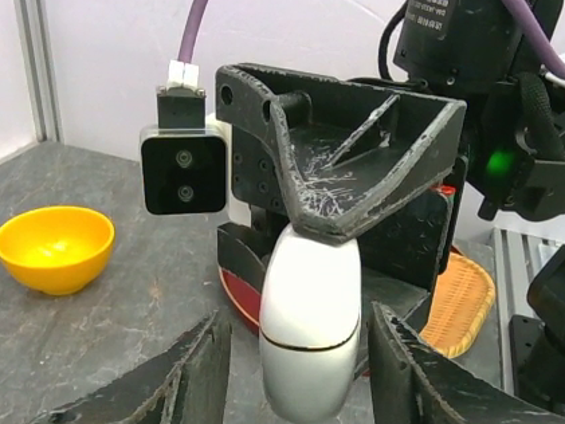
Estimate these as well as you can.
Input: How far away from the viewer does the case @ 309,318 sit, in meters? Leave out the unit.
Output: 0.111
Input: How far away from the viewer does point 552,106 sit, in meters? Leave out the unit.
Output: 0.293
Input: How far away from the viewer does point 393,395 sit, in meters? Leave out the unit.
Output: 0.104
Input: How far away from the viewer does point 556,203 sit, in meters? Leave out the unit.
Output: 0.285
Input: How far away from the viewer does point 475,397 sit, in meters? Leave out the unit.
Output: 0.082
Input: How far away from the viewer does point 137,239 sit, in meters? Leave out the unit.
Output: 0.646
